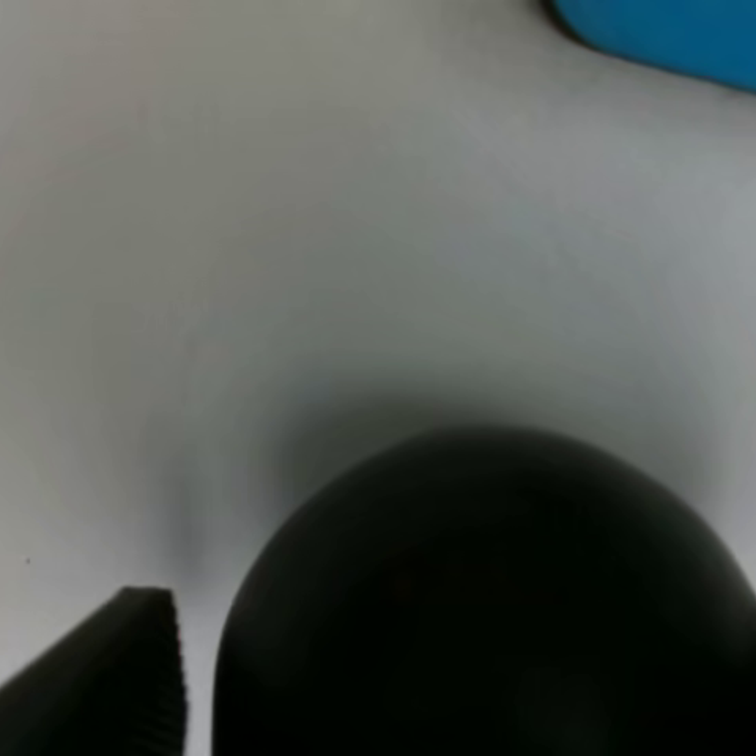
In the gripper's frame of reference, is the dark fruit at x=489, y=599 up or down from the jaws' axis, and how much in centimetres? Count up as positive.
+2.6
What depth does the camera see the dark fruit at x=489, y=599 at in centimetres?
8.4
